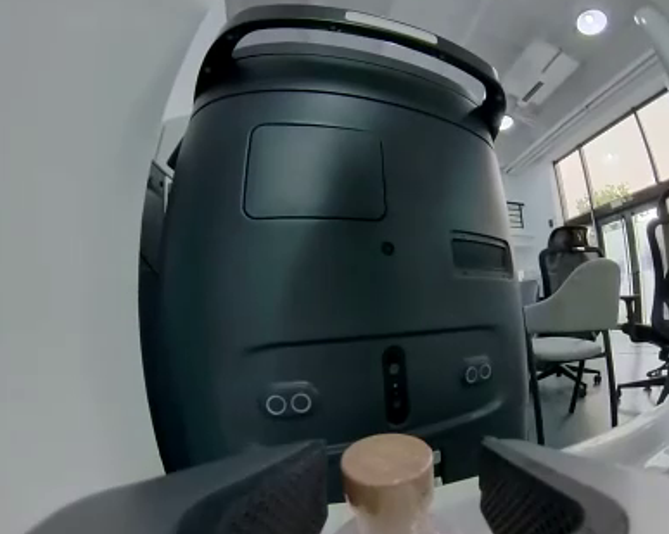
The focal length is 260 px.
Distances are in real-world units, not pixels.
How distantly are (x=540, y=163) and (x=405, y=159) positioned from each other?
682.4cm

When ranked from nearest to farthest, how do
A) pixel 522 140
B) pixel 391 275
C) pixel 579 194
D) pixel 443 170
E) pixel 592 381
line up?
pixel 391 275
pixel 443 170
pixel 592 381
pixel 579 194
pixel 522 140

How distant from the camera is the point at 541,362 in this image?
2.578 feet

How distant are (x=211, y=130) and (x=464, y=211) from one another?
0.34 m

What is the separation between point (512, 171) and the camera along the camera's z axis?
525.4cm

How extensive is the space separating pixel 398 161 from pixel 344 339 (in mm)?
226

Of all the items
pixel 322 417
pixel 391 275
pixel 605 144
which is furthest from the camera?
pixel 605 144

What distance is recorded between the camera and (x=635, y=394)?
794mm

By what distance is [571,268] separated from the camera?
1.22 meters

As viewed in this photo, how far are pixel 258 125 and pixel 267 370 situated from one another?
277mm

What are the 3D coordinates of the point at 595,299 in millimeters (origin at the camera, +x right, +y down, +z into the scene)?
(942, 80, 655)

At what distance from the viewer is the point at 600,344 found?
74.5cm

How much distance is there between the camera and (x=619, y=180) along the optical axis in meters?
2.98

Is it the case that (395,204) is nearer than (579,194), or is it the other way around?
(395,204)

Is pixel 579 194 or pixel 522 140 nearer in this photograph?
pixel 579 194

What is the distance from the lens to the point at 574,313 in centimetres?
68.1

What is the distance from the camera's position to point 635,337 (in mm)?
772

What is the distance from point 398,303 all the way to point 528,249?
6310 mm

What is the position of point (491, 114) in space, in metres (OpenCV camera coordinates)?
(0.257, -0.284, 0.388)

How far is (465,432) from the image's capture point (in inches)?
10.04

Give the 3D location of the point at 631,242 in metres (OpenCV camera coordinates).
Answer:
(5.092, -0.742, 2.817)

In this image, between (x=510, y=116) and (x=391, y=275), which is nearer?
(x=391, y=275)

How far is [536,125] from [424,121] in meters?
6.16
